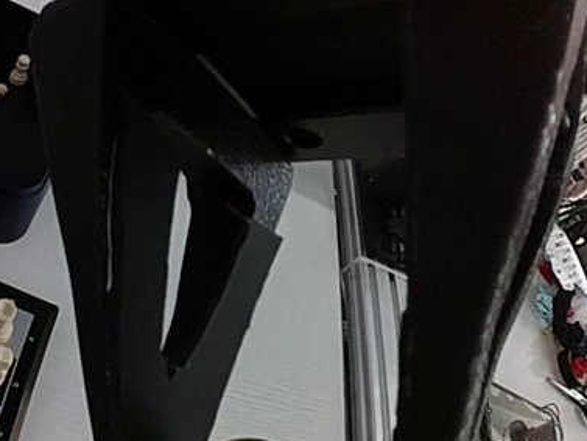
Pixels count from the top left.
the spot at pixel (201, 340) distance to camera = 9.3 centimeters
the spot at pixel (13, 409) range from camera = 25.8 centimeters
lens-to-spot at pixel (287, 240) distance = 50.7 centimeters
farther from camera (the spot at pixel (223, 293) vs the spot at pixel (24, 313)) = the spot at pixel (24, 313)
